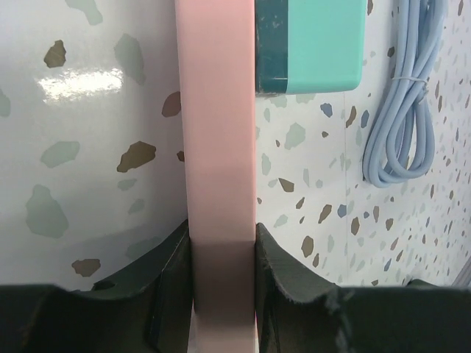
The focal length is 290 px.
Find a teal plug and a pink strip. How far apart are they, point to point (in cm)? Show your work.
Teal plug: pixel (312, 44), depth ≈ 11.7 cm
Pink strip: pixel (218, 132), depth ≈ 10.7 cm
Difference in the image plane ≈ 5.3 cm
Depth difference = 11.7 − 10.7 = 1.0 cm
Distance = √(difference in the image plane² + depth difference²) = √(5.3² + 1.0²) = 5.4 cm
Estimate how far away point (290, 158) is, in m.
0.19
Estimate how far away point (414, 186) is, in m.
0.35
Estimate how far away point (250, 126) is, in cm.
10.8
